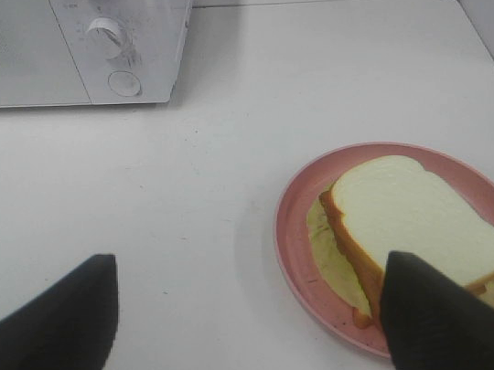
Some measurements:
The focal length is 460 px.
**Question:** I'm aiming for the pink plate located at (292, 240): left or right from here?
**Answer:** right

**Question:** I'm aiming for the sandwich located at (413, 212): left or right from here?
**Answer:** right

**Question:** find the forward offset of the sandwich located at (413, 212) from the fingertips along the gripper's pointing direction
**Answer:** 22.0 cm

